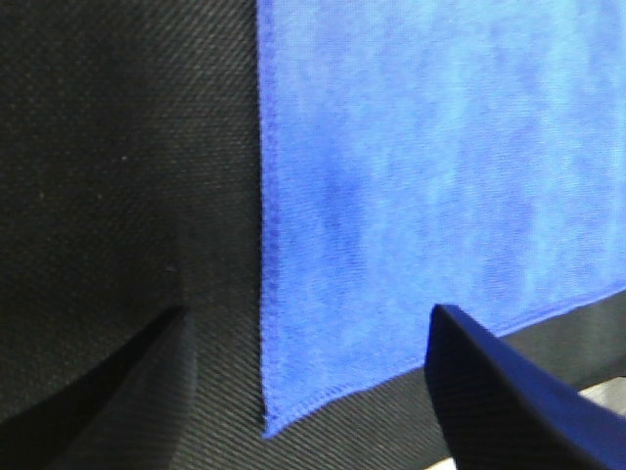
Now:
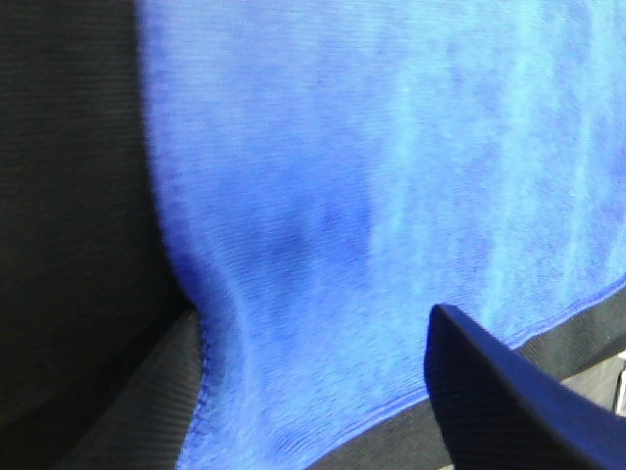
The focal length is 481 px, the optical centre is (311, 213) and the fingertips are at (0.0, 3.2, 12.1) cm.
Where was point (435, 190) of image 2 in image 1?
[482, 155]
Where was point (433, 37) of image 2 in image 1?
[479, 20]
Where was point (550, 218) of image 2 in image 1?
[590, 196]
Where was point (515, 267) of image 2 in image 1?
[558, 239]
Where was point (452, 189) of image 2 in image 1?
[497, 156]
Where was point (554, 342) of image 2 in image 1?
[596, 318]
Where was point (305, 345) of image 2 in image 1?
[373, 274]
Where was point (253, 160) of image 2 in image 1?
[333, 110]
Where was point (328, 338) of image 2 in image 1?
[391, 272]
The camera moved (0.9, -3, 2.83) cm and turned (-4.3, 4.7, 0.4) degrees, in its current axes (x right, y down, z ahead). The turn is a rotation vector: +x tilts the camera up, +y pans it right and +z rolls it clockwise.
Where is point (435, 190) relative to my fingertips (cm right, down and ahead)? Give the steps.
Same point in image 1: (482, 155)
Lens distortion: small
Without the rotation = (482, 155) rotated by (4.3, -4.7, -0.4) degrees = (440, 119)
Disparity in y = 119 - 190 = -71 px
Pixels from centre = 119 - 213 = -94 px
Depth = (focal length × move down - pixels from centre × move ahead) / disparity = (481 × (-3) - (-94) × 2.83) / (-71) = (-1443 - (-266.02)) / (-71) = -1176.98 / (-71) = 16.6 cm
Right of the camera = (x - centre x) × depth / focal length = (435 - 311) × 16.6 / 481 = 4.3 cm
Down from the camera = (y - centre y) × depth / focal length = (190 - 213) × 16.6 / 481 = -0.8 cm
From the fingertips = (right, down, depth) - fingertips = (4.3, -0.8, 16.6) - (0.0, 3.2, 12.1) = (4.3, -4.0, 4.5) cm
If I closed now, would that point be between the fingertips? no
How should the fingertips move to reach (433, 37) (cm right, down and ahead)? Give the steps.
Same point in image 1: (479, 20)
Lens distortion: small
Without the rotation = (479, 20) rotated by (4.3, -4.7, -0.4) degrees = (439, -19)
Disparity in y = -19 - 37 = -56 px
Pixels from centre = -19 - 213 = -232 px
Depth = (focal length × move down - pixels from centre × move ahead) / disparity = (481 × (-3) - (-232) × 2.83) / (-56) = (-1443 - (-656.56)) / (-56) = -786.44 / (-56) = 14.0 cm
Right of the camera = (x - centre x) × depth / focal length = (433 - 311) × 14.0 / 481 = 3.6 cm
Down from the camera = (y - centre y) × depth / focal length = (37 - 213) × 14.0 / 481 = -5.1 cm
From the fingertips = (right, down, depth) - fingertips = (3.6, -5.1, 14.0) - (0.0, 3.2, 12.1) = (3.6, -8.3, 1.9) cm
If I closed now, would that point be between the fingertips? no
